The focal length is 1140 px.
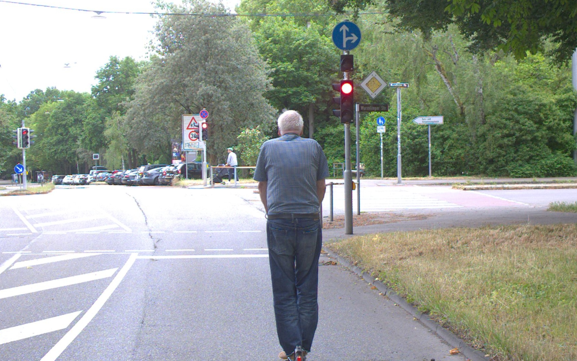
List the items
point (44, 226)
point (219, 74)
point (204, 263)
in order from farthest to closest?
point (219, 74) → point (44, 226) → point (204, 263)

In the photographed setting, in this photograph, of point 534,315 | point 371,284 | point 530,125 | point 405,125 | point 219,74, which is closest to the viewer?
point 534,315

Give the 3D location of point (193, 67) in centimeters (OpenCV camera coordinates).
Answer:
(-545, -639, 6500)

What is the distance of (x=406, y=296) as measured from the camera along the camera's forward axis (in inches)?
489

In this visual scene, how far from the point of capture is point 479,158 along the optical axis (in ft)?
178

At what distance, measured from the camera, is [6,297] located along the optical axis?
43.5 ft

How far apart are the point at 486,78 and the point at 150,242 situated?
108 feet

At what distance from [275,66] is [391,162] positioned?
11502 millimetres

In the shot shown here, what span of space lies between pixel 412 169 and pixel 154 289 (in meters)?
43.1

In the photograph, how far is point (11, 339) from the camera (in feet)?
33.0

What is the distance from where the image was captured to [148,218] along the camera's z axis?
95.8 ft

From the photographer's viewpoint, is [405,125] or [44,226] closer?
[44,226]

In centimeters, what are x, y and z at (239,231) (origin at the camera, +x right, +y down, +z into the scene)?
(-108, 111, 2490)

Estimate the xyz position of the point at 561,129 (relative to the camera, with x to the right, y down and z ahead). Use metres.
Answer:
(12.81, -2.40, 53.69)

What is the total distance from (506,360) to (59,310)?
220 inches

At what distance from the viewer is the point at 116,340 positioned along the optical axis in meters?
10.0

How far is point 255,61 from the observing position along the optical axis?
62889mm

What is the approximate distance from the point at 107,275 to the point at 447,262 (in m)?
4.91

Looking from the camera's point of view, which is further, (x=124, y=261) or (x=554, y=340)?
(x=124, y=261)

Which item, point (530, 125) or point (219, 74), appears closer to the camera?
point (530, 125)

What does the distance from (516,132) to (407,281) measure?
41249mm

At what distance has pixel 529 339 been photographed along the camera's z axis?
8.45 metres

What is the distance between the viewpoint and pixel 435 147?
5427 cm
